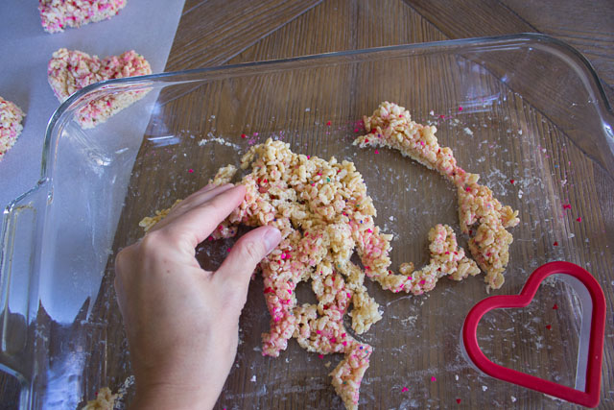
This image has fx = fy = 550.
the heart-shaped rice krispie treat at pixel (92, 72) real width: 7.5 centimeters
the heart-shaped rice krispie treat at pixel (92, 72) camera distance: 41.7 centimeters
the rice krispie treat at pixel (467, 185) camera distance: 37.6 centimeters
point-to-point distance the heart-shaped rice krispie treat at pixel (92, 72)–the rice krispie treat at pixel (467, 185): 28.9 centimeters
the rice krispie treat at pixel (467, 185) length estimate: 13.6 centimeters
